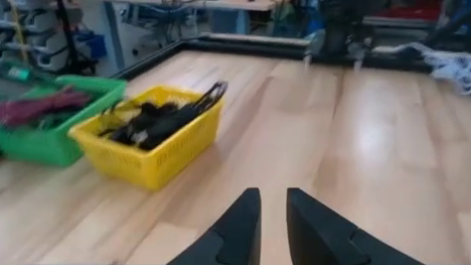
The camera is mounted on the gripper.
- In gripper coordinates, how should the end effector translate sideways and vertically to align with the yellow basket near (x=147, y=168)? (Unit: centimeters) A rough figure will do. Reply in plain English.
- In gripper coordinates, pointing the fingers straight at the yellow basket near (x=147, y=168) calls for a shift of 11 cm left and 7 cm down.
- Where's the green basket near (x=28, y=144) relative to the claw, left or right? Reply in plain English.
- Easy: left.
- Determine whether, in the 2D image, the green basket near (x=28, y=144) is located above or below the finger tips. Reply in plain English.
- The green basket near (x=28, y=144) appears above the finger tips in the 2D image.
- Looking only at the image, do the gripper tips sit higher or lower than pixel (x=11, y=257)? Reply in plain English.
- In the image, the gripper tips appear higher than pixel (x=11, y=257).
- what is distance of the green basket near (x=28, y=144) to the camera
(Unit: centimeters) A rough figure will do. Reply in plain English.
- Roughly 37 cm.
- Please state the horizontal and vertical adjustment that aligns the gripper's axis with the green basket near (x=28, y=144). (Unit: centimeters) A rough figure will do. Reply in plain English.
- To line the gripper up with the green basket near (x=28, y=144) in its own frame, it should move 26 cm left and 7 cm down.
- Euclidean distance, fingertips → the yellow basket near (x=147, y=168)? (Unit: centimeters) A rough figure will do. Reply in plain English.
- The fingertips are 24 cm from the yellow basket near (x=147, y=168).
